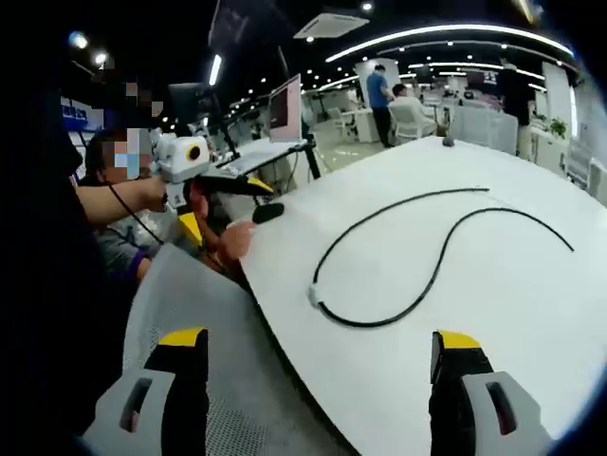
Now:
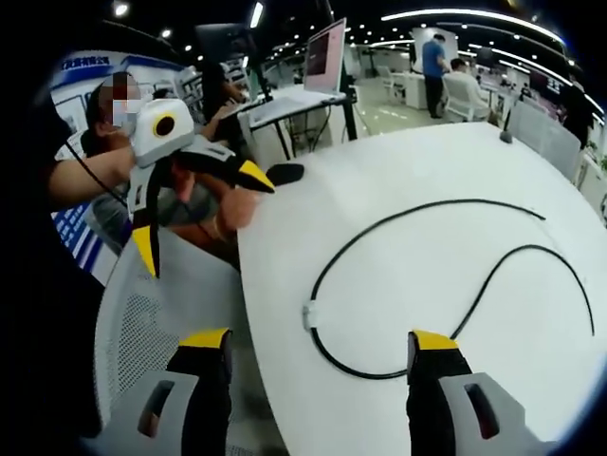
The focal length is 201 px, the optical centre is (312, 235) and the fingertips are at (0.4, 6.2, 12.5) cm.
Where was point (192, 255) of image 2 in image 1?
[208, 275]
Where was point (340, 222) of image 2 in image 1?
[322, 234]
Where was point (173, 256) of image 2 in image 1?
[192, 277]
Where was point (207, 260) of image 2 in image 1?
[220, 281]
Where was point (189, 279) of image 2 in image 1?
[207, 296]
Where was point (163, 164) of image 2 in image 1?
[187, 186]
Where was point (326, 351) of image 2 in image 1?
[335, 316]
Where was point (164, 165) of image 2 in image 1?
[187, 187]
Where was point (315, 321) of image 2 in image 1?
[321, 297]
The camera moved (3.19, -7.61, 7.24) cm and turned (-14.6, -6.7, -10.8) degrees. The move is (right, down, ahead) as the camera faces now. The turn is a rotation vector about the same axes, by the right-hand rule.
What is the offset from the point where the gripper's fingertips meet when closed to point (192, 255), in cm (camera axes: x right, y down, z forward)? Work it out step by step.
Same point in image 1: (208, 275)
Lens distortion: large, but it mostly cancels out here
Corrected for the turn = (208, 275) rotated by (14.6, 6.7, 10.8) degrees = (236, 206)
Parallax in y = 206 − 255 = -49 px
Pixels from centre = 206 − 235 = -29 px
Depth = (focal length × move down − pixels from centre × move ahead) ÷ parallax = (201 × (-7.61) − (-29) × 7.24) ÷ (-49) = (-1529.61 − (-209.96)) ÷ (-49) = -1319.65 ÷ (-49) = 26.9 cm
Right of the camera ≈ -18.5 cm
Down from the camera ≈ 3.0 cm
From the fingertips = (right, down, depth) − fingertips = (-18.5, 3.0, 26.9) − (0.4, 6.2, 12.5) = (-18.9, -3.2, 14.4) cm
Is that point where the fingertips would close? no
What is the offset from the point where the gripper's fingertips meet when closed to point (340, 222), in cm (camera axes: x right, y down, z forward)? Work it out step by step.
Same point in image 1: (322, 234)
Lens distortion: small
Corrected for the turn = (322, 234) rotated by (14.6, 6.7, 10.8) degrees = (352, 186)
Parallax in y = 186 − 222 = -36 px
Pixels from centre = 186 − 235 = -49 px
Depth = (focal length × move down − pixels from centre × move ahead) ÷ parallax = (201 × (-7.61) − (-49) × 7.24) ÷ (-36) = (-1529.61 − (-354.76)) ÷ (-36) = -1174.85 ÷ (-36) = 32.6 cm
Right of the camera ≈ 4.8 cm
Down from the camera ≈ -2.1 cm
From the fingertips = (right, down, depth) − fingertips = (4.8, -2.1, 32.6) − (0.4, 6.2, 12.5) = (4.4, -8.3, 20.1) cm
Is that point where the fingertips would close? no
